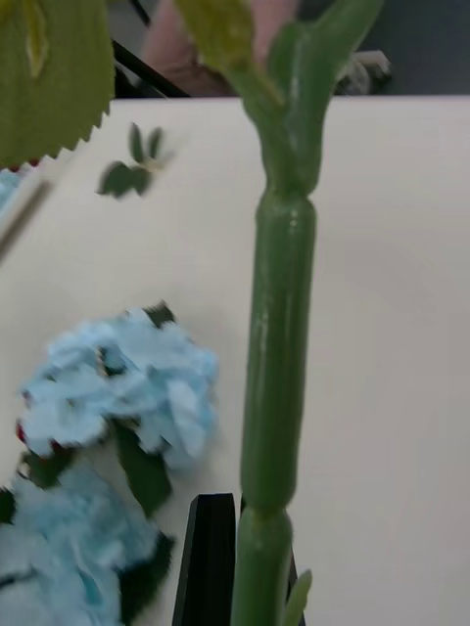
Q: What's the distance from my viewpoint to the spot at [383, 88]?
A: 1.443 meters.
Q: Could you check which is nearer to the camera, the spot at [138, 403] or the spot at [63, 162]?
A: The spot at [138, 403].
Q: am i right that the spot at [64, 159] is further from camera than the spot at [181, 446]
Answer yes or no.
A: Yes.
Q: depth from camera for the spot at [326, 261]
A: 0.341 meters.
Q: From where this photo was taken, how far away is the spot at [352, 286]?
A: 0.317 meters.
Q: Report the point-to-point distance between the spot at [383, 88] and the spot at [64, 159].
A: 1.273 meters.
